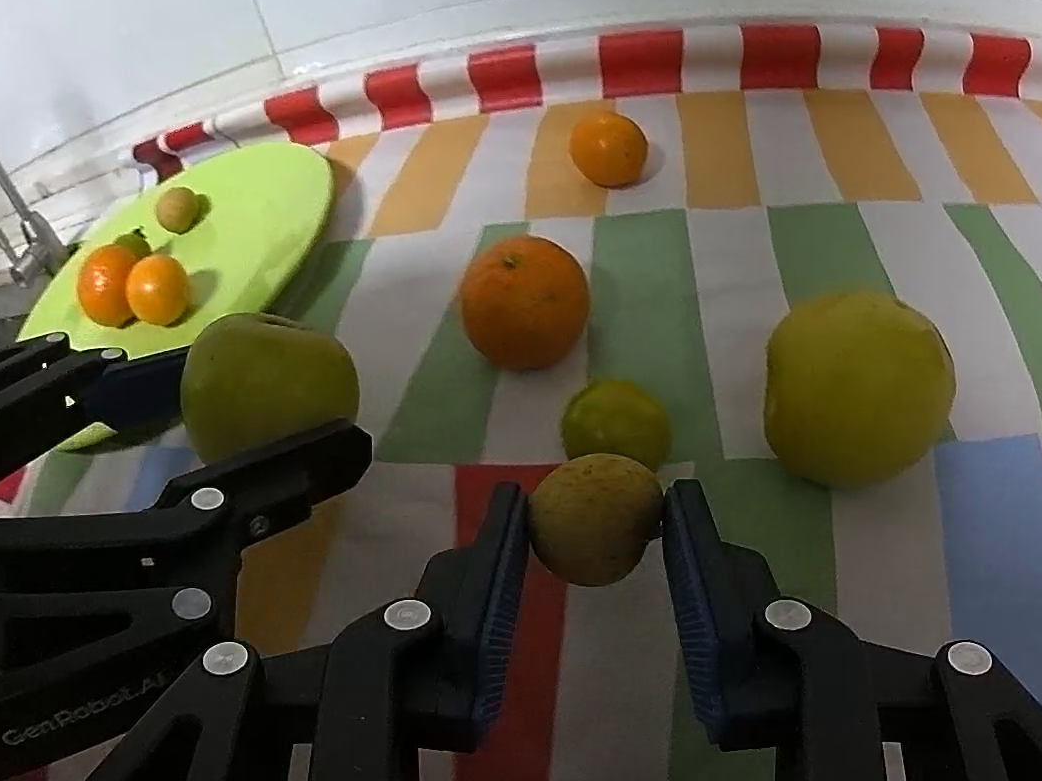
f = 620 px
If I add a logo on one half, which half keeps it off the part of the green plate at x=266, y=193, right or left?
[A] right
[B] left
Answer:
A
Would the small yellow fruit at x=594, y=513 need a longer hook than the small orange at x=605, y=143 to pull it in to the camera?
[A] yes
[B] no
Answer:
B
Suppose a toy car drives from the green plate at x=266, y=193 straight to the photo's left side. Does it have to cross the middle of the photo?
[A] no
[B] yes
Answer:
A
